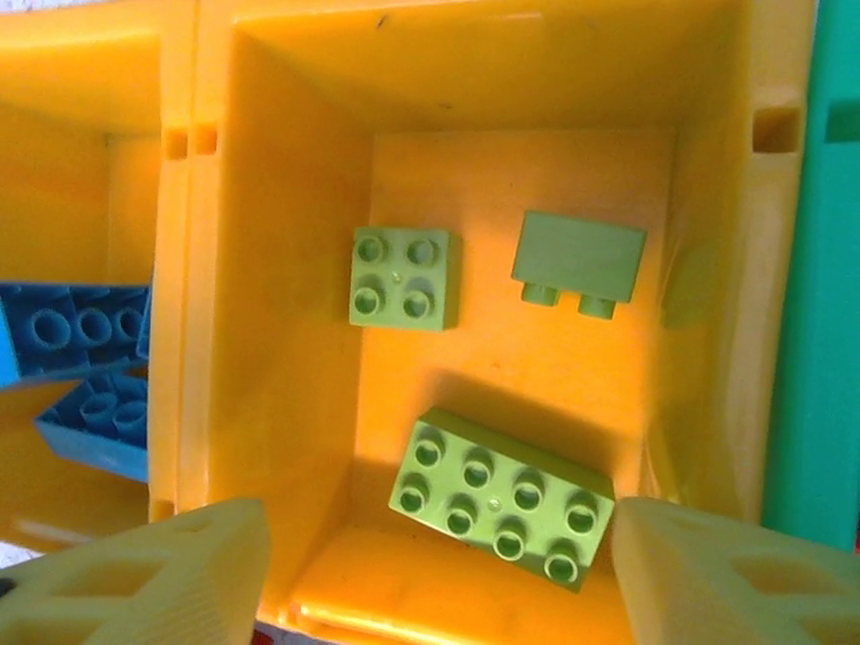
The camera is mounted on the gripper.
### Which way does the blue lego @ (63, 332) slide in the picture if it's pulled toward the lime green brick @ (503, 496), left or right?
Right

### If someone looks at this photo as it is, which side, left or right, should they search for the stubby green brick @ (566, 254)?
Right

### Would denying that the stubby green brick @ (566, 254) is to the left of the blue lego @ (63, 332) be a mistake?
No

